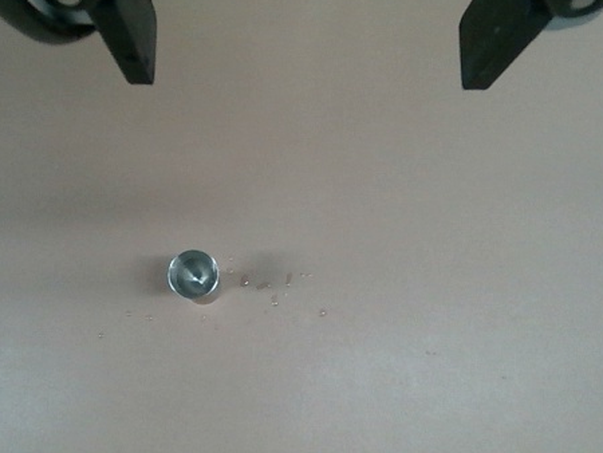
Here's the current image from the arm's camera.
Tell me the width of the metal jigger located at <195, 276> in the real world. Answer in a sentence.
That'd be about 4.9 cm.
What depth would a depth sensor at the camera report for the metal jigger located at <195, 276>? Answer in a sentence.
The metal jigger located at <195, 276> sits about 50.6 cm away.
